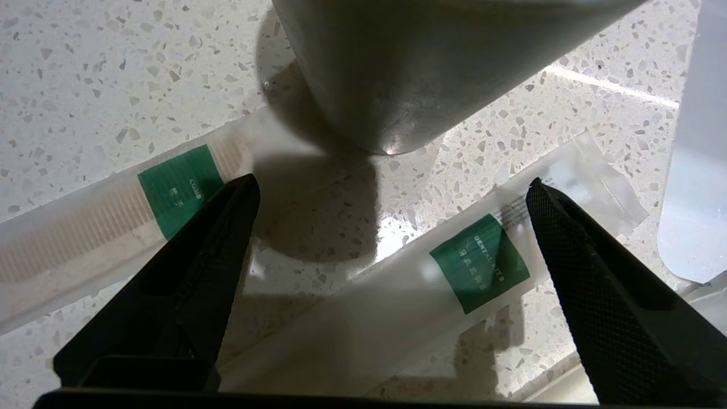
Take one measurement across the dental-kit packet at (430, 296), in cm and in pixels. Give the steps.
Real size ≈ 3.8 cm
Edges: (401, 248), (455, 336)
Size in the image = √((455 - 401)² + (336 - 248)²) = 103 px
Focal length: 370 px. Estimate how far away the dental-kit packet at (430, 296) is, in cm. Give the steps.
Distance from the camera = focal length × real size / size in the image = 370 × 3.8 / 103 = 13.7 cm
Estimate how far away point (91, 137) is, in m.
0.143
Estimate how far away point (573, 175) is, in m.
0.143
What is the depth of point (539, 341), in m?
0.144
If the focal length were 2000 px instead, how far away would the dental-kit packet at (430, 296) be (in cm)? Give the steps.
Distance from the camera = focal length × real size / size in the image = 2000 × 3.8 / 103 = 73.8 cm
